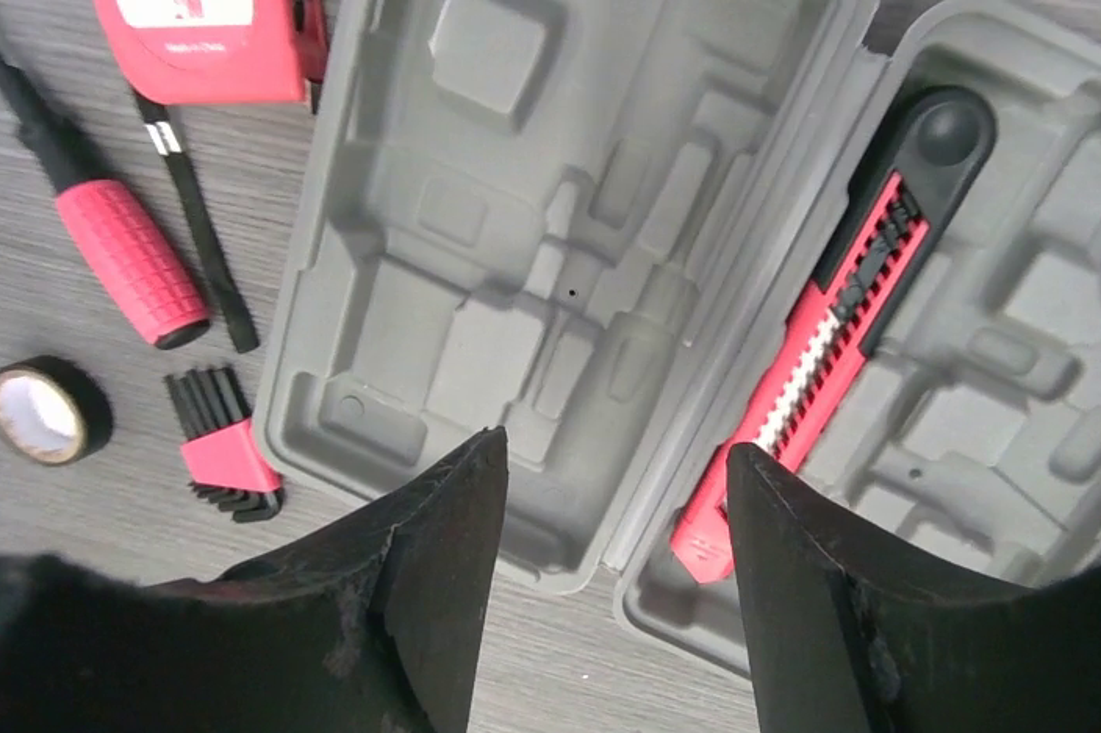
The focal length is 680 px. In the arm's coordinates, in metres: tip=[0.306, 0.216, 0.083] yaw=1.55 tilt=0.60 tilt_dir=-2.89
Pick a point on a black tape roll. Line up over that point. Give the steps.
Black tape roll: pixel (50, 413)
Going straight down, the gripper lands at: (653, 376)
Offset right in the picture ≈ -0.231 m
Offset up in the picture ≈ -0.029 m
Picture right, in the arm's axes = (cos(yaw), sin(yaw)) = (cos(1.55), sin(1.55)) = (0.021, 1.000)
Picture up, in the arm's axes = (-sin(yaw), cos(yaw)) = (-1.000, 0.021)
Move = offset right × picture right + offset up × picture up = -0.231 × (0.021, 1.000) + (-0.029) × (-1.000, 0.021) = (0.024, -0.232) m
Target = tip + move = (0.306, 0.216) + (0.024, -0.232) = (0.330, -0.016) m
Length of the move = √(0.024² + (-0.232)²) = 0.233 m
Lined up before moving (within 0.02 m)? 0.233 ≥ 0.02, so no
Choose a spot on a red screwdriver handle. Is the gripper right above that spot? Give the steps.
Red screwdriver handle: pixel (119, 241)
Going straight down, the gripper lands at: (653, 376)
Offset right in the picture ≈ -0.170 m
Offset up in the picture ≈ 0.037 m
Picture right, in the arm's axes = (cos(yaw), sin(yaw)) = (cos(1.55), sin(1.55)) = (0.021, 1.000)
Picture up, in the arm's axes = (-sin(yaw), cos(yaw)) = (-1.000, 0.021)
Move = offset right × picture right + offset up × picture up = -0.170 × (0.021, 1.000) + 0.037 × (-1.000, 0.021) = (-0.041, -0.169) m
Target = tip + move = (0.306, 0.216) + (-0.041, -0.169) = (0.265, 0.047) m
Length of the move = √((-0.041)² + (-0.169)²) = 0.174 m
Lined up (within 0.02 m)? 0.174 ≥ 0.02, so no
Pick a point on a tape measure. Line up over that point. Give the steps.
Tape measure: pixel (202, 50)
Going straight down, the gripper lands at: (653, 376)
Offset right in the picture ≈ -0.126 m
Offset up in the picture ≈ 0.091 m
Picture right, in the arm's axes = (cos(yaw), sin(yaw)) = (cos(1.55), sin(1.55)) = (0.021, 1.000)
Picture up, in the arm's axes = (-sin(yaw), cos(yaw)) = (-1.000, 0.021)
Move = offset right × picture right + offset up × picture up = -0.126 × (0.021, 1.000) + 0.091 × (-1.000, 0.021) = (-0.094, -0.124) m
Target = tip + move = (0.306, 0.216) + (-0.094, -0.124) = (0.212, 0.092) m
Length of the move = √((-0.094)² + (-0.124)²) = 0.156 m
Lined up before moving (within 0.02 m)? 0.156 ≥ 0.02, so no
